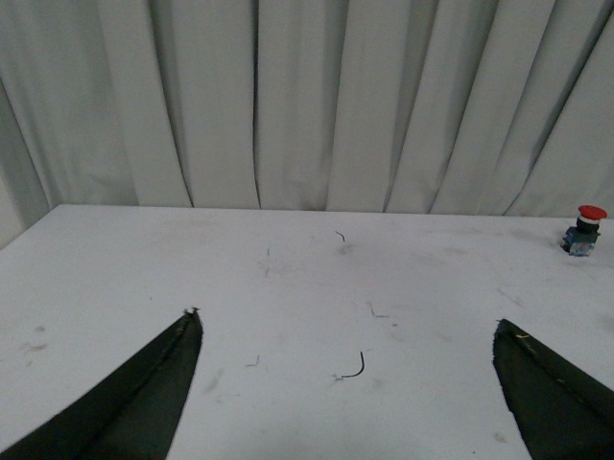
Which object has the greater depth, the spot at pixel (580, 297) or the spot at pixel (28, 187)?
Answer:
spot at pixel (28, 187)
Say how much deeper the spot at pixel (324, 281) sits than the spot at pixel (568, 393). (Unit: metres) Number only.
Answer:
0.459
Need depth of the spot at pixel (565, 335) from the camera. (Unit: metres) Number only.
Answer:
0.458
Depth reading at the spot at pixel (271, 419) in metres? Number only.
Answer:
0.351
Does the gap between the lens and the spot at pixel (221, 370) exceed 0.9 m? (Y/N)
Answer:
N.
